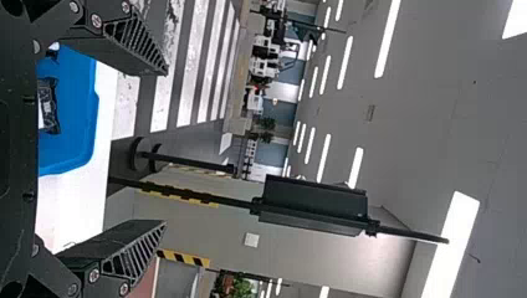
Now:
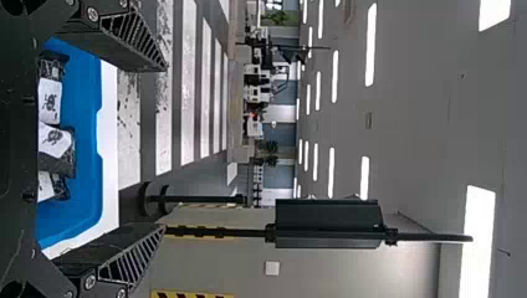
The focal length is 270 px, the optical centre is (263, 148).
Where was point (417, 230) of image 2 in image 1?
[396, 225]
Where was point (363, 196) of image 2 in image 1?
[351, 185]
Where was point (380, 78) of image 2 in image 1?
[391, 72]
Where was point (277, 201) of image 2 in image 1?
[267, 176]
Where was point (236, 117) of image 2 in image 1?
[239, 88]
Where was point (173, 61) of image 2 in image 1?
[183, 17]
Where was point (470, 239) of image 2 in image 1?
[446, 241]
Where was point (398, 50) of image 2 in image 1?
[414, 45]
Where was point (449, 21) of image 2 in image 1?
[473, 23]
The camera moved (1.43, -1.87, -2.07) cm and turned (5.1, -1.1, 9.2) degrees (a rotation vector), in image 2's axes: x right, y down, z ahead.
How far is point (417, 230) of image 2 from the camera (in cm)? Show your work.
In image 1: (396, 225)
Lens distortion: small
With the camera's turn undone = (396, 225) rotated by (-5.1, 1.1, -9.2) degrees = (419, 229)
Disparity in x = 419 - 417 = 2 px, too small to triangulate
Depth by eye ≈ 264.1 cm
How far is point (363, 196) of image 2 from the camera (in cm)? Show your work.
In image 1: (351, 185)
Lens distortion: small
With the camera's turn undone = (351, 185) rotated by (-5.1, 1.1, -9.2) degrees = (365, 195)
Disparity in x = 365 - 363 = 2 px, too small to triangulate
Depth by eye ≈ 447.8 cm
